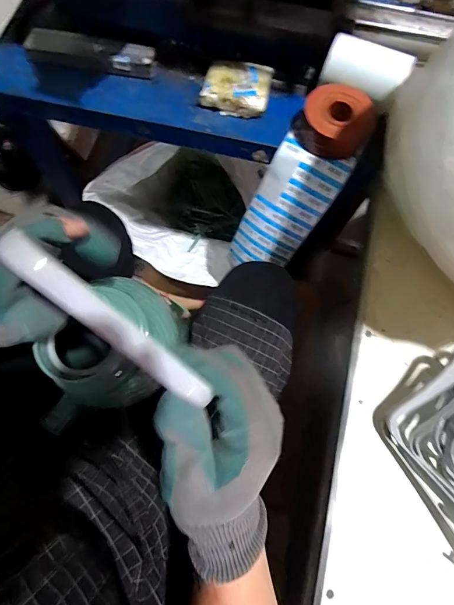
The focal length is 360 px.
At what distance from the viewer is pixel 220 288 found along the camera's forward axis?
0.552 metres

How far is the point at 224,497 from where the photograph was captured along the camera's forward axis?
0.707ft

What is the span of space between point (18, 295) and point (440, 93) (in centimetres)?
44.0

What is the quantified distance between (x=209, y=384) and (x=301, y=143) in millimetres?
467

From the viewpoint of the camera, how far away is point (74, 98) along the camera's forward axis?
54.6 centimetres

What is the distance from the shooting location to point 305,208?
0.574 m

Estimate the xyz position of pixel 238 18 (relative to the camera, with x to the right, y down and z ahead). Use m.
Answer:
(0.018, -0.434, 0.522)

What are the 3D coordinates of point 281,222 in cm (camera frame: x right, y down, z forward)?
(9.2, -13.6, 59.8)

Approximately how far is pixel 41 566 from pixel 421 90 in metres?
0.576

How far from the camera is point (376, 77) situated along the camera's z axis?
0.510 m

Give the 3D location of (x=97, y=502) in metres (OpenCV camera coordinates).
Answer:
(-0.128, 0.195, 0.357)

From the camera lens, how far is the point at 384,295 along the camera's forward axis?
0.559 meters

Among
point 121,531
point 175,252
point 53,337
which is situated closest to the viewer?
point 53,337

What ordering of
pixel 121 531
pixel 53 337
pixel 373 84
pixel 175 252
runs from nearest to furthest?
pixel 53 337, pixel 121 531, pixel 373 84, pixel 175 252

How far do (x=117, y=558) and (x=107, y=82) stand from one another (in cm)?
62.1

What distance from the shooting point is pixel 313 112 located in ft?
1.661

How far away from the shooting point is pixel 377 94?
1.682 ft

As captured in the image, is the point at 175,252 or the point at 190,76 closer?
the point at 190,76

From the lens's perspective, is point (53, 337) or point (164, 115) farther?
point (164, 115)

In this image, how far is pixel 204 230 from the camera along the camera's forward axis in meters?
0.989

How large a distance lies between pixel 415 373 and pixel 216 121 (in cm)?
47.7

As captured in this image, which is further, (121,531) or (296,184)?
(296,184)

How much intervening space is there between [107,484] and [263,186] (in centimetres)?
46.4
